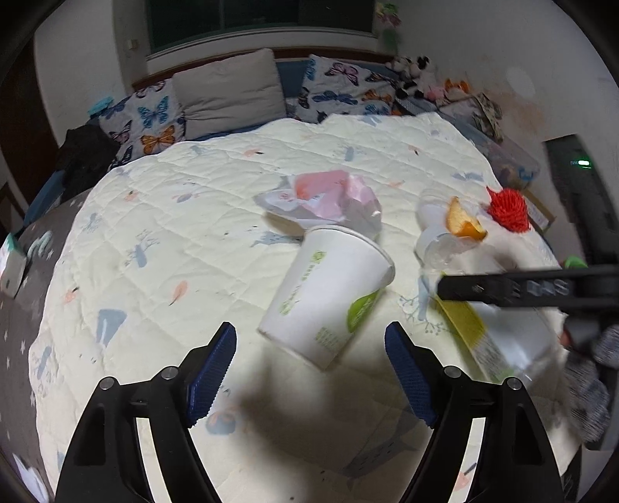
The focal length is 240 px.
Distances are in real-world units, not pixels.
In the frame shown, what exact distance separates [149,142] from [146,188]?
1.094 m

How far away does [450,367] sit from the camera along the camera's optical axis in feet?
0.237

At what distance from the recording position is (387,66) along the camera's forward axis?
3.772 ft

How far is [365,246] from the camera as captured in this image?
0.486ft

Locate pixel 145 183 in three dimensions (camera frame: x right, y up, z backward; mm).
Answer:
(-265, 129, -306)

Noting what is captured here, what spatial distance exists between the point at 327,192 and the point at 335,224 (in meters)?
0.035

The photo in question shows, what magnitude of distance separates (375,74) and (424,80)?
0.321 meters

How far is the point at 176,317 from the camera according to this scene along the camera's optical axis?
186mm

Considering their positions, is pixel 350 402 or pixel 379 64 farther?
pixel 379 64

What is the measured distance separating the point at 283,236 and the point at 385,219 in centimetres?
11.6

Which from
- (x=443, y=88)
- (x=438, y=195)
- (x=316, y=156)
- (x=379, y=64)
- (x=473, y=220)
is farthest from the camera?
(x=379, y=64)

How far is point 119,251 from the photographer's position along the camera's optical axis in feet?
0.744

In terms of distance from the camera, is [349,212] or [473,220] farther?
[473,220]

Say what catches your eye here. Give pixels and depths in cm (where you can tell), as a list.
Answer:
- grey pillow [228, 93]: 101.1 cm
- pink crumpled plastic bag [329, 197]: 18.6 cm
- cream quilted bed cover [174, 232]: 24.4 cm
- dark grey sheet [23, 310]
- white paper cup [329, 294]: 13.8 cm

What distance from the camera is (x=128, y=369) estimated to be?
0.151 metres

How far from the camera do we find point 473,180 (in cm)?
32.7

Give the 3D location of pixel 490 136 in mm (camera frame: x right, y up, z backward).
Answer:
(935, 651, -818)

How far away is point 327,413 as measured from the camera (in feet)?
0.472
